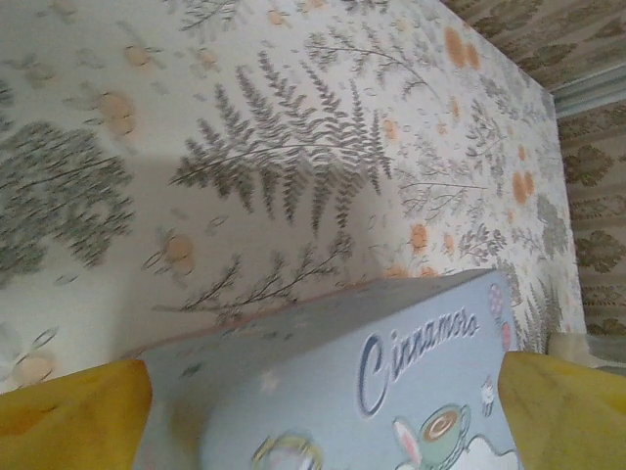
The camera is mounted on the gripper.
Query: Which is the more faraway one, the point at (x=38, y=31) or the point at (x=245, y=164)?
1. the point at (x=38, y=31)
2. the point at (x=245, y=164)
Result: 2
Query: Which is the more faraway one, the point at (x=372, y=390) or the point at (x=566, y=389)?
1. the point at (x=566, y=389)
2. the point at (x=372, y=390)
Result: 2
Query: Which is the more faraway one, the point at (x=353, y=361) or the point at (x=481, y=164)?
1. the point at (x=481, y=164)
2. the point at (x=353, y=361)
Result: 1
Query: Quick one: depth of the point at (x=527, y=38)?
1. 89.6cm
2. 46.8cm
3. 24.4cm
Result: 2
